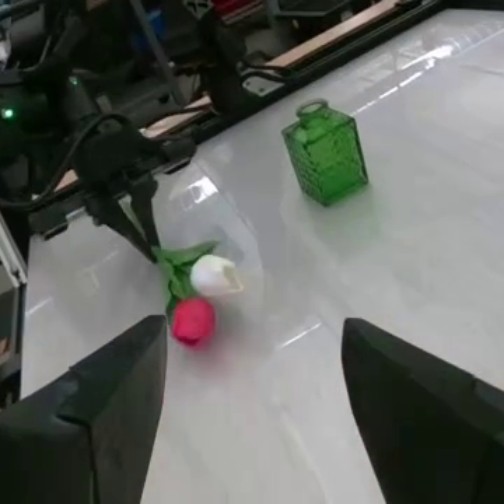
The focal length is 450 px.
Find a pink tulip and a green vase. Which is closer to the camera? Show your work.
Pink tulip: pixel (195, 314), depth ≈ 34.4 cm
Green vase: pixel (319, 137), depth ≈ 39.8 cm
Comparison: 34.4 < 39.8
Closer to the camera: pink tulip
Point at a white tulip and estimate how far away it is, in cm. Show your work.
Position in the image: (214, 272)
Edge pixels: (191, 275), (237, 275)
Size in pixels = 237 - 191 = 46 px
Physical size ≈ 3.8 cm
Distance from the camera = focal length × physical size / size in pixels = 450 × 3.8 / 46 = 37.2 cm
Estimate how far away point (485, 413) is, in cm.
6.3
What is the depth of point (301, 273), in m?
0.380
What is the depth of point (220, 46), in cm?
60.5
